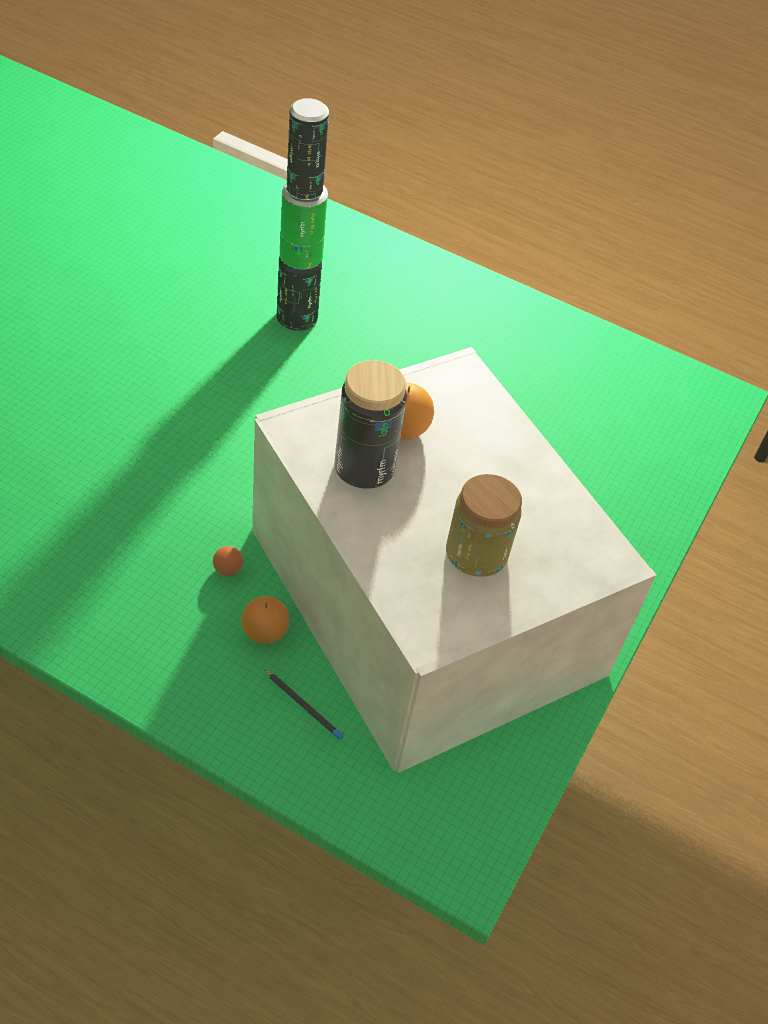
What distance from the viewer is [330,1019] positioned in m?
1.97

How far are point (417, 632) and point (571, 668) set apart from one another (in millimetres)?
261

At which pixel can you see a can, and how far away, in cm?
(302, 230), 172.0 cm

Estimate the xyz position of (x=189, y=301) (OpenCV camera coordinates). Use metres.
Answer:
(-0.310, -0.336, 1.892)

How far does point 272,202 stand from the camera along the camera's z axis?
2075mm

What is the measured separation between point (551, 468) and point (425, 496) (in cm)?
16.6

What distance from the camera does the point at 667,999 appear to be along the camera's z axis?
80.40 inches

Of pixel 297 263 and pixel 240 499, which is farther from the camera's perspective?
pixel 297 263

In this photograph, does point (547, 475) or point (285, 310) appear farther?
point (285, 310)

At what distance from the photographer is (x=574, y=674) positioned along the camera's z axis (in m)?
1.46

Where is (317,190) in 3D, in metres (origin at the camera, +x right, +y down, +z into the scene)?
(-0.094, -0.456, 1.680)

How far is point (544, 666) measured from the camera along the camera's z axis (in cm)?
139.0

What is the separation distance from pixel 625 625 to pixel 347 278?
0.83 meters

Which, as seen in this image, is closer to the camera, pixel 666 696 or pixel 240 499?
pixel 240 499

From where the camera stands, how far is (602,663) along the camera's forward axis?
1.48 metres

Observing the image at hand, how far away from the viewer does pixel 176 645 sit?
148.9 cm

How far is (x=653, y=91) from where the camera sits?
3.91 meters

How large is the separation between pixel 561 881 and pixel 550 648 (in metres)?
0.96
